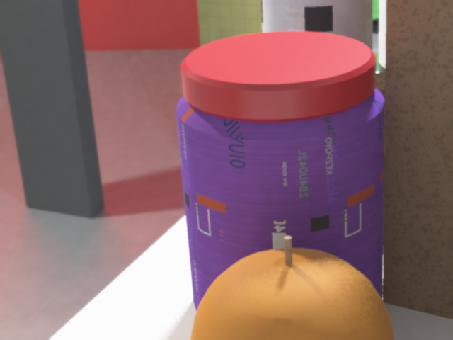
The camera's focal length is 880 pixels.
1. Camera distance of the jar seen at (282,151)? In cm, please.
approximately 32.3cm
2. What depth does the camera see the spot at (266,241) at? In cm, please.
approximately 33.9cm
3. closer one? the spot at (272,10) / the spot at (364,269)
the spot at (364,269)
